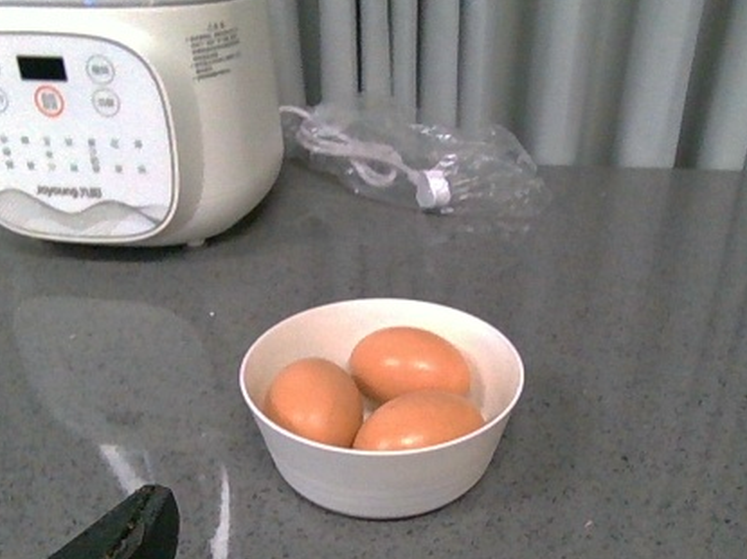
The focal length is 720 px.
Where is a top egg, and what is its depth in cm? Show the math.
Position in the image: (396, 362)
Endpoints: (349, 367), (462, 357)
Size in the image = √((462 - 349)² + (367 - 357)²) = 113 px
True size ≈ 5.3 cm
Depth = focal length · true size / size in the image = 720 · 5.3 / 113 = 33.8 cm
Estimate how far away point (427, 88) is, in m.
0.694
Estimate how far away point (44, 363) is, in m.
0.391
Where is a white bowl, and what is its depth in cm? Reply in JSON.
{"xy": [364, 484], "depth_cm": 26.8}
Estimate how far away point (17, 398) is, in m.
0.364
